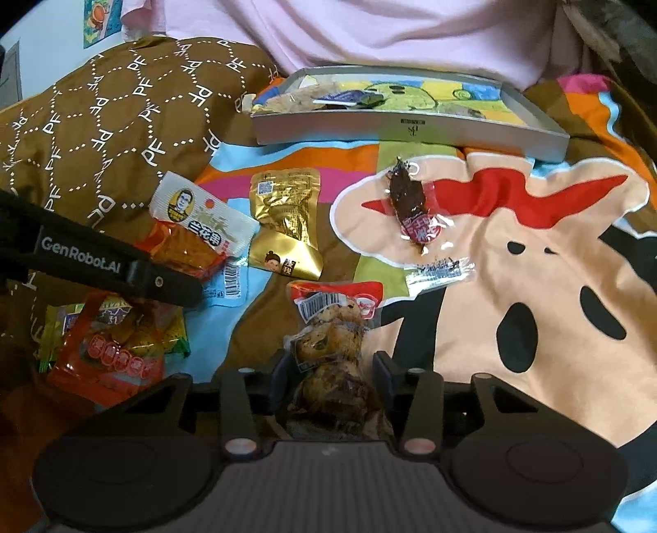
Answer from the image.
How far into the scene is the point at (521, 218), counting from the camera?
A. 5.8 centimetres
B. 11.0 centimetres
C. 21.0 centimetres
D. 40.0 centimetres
C. 21.0 centimetres
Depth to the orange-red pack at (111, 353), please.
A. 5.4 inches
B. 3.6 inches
A. 5.4 inches
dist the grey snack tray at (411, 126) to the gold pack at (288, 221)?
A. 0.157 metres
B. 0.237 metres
A. 0.157 metres
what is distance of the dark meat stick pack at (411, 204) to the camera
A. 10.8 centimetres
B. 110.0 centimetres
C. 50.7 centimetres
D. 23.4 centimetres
D. 23.4 centimetres
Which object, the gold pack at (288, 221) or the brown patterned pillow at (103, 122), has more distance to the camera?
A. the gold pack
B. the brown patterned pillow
B. the brown patterned pillow
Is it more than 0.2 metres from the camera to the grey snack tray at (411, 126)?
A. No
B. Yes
B. Yes
